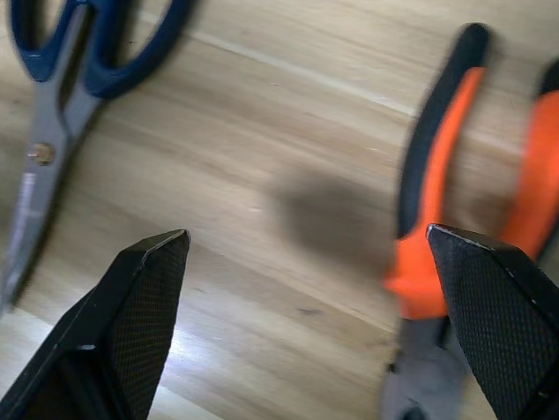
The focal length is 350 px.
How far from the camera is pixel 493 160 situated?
0.13 meters

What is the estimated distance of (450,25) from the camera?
0.441 feet

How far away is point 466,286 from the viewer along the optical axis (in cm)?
8.2

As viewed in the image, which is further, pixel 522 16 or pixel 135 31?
pixel 135 31

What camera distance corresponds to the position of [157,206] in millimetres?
144

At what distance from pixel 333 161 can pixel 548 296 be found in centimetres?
8.7

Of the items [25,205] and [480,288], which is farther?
[25,205]

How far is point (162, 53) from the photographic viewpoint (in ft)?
0.48

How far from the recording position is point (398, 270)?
123 mm

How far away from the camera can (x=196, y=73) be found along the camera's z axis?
0.483 feet

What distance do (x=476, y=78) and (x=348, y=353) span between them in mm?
110

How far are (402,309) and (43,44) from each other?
18.5 cm

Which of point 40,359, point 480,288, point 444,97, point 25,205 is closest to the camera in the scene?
point 40,359

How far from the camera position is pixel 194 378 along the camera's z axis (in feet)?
0.45

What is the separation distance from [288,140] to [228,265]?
0.06 meters

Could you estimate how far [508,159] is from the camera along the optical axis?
12.6cm

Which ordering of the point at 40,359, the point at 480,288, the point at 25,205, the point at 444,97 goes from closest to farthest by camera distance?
the point at 40,359 → the point at 480,288 → the point at 444,97 → the point at 25,205

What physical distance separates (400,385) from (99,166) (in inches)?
5.71

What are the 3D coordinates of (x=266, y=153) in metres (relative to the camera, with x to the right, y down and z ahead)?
(-0.005, -0.023, 0.141)

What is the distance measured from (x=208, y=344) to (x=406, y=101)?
12.4 cm

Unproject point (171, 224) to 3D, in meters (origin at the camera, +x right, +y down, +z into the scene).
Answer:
(-0.044, 0.006, 0.143)

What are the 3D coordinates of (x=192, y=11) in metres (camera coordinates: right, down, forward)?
(-0.038, -0.087, 0.150)

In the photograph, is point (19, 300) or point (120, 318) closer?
point (120, 318)
